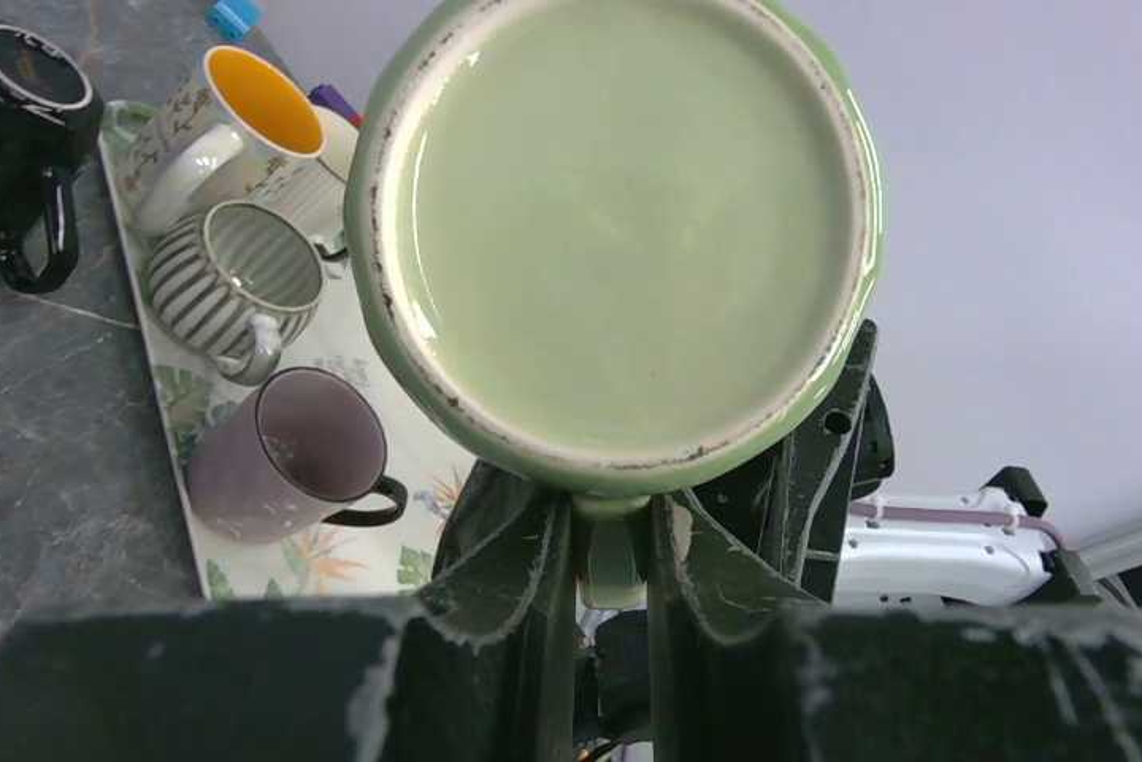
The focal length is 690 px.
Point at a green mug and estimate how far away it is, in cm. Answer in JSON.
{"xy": [613, 199], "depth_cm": 9.2}
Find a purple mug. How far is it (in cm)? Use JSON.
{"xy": [295, 488], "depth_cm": 37.5}
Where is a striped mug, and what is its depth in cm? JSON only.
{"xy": [206, 281], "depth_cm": 41.5}
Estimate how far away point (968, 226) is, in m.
0.659
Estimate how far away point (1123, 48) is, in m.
0.586
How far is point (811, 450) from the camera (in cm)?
20.5
